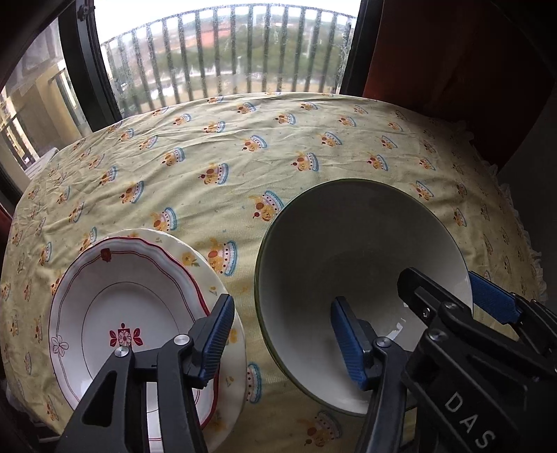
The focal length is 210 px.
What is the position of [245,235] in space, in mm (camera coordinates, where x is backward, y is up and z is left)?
(-210, 8, 35)

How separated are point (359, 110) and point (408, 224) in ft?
1.213

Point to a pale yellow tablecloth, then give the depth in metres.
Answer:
(243, 153), 0.266 metres

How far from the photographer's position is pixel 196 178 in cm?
24.0

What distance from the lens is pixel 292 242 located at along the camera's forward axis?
10.7cm

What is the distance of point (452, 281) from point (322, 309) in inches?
3.36

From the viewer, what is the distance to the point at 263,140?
28.3cm

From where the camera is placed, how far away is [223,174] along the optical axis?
247 mm

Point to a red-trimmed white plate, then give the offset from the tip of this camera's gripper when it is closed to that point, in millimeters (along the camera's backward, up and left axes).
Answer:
[115, 299], offset (-11, -14, 144)

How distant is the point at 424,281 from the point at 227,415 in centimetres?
14.2

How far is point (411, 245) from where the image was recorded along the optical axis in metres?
0.120

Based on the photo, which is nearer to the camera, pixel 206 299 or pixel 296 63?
pixel 206 299

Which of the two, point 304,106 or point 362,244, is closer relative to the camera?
point 362,244

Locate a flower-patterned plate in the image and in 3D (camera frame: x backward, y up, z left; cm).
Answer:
(195, 258), at (-15.2, -1.0, 6.4)

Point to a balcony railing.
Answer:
[226, 52]

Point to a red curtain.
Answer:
[452, 52]

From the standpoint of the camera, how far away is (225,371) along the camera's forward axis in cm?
11.7

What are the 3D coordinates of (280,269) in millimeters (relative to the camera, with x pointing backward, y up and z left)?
(-102, -12, 0)

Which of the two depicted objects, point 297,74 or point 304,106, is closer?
point 304,106

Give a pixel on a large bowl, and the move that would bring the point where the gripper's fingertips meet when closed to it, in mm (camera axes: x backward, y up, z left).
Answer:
(348, 251), offset (3, 30, -42)

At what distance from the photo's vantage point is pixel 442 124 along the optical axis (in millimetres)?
394

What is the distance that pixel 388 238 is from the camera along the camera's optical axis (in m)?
0.125

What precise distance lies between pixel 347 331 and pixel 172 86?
2217 mm
